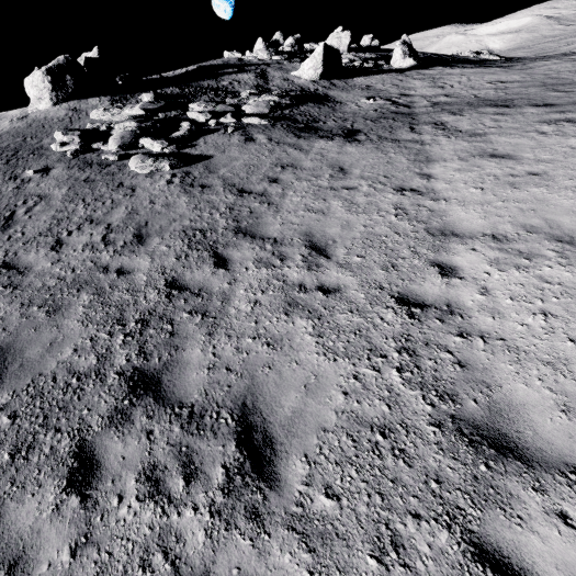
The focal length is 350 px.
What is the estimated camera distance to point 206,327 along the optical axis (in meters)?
5.64

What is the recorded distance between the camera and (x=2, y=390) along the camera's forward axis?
4.89 metres

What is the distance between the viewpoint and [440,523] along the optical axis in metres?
3.23

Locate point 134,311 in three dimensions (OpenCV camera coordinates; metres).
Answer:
(-2.70, 0.39, 6.07)

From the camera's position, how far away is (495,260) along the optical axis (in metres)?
5.89

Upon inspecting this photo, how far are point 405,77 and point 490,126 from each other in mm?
14171

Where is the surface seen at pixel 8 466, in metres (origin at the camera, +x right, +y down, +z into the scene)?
(-3.22, 2.05, 4.03)

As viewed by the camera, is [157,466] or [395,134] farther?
[395,134]

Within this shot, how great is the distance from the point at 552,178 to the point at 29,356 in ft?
34.3

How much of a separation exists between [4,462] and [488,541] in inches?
199

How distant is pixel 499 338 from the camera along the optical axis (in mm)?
4714

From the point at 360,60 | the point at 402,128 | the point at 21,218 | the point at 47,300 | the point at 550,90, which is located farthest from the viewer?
the point at 360,60

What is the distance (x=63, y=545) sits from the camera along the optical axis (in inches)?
134

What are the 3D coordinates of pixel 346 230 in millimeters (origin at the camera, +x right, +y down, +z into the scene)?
(1219, -1225, 7425)

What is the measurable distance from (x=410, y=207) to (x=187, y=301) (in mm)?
5205

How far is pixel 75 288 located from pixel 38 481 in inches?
150

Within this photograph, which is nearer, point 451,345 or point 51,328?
point 451,345

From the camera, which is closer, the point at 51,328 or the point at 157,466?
the point at 157,466

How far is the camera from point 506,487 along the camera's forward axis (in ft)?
11.1

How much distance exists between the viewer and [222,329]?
558 cm

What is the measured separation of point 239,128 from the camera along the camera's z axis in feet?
46.4

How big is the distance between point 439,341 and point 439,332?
17 centimetres

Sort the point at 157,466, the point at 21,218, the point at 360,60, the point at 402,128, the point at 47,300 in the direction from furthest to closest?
the point at 360,60 → the point at 402,128 → the point at 21,218 → the point at 47,300 → the point at 157,466
